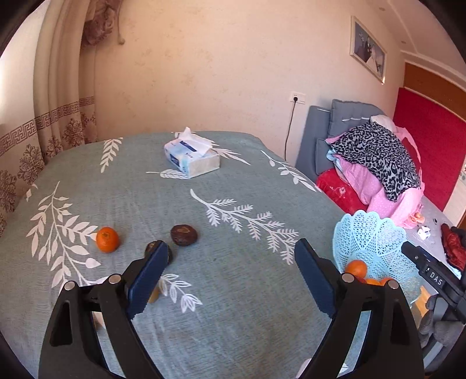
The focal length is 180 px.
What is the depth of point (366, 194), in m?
1.05
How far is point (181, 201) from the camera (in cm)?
33.9
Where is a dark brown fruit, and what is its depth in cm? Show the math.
Position in the image: (183, 234)
Edges: (170, 235), (197, 235)
Span in pixels = 197 - 170 = 27 px
True span ≈ 4.1 cm
Distance = focal length * true span / span in pixels = 180 * 4.1 / 27 = 27.3 cm
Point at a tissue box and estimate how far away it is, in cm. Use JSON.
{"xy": [180, 153], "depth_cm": 40.7}
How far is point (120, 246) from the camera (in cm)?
23.4
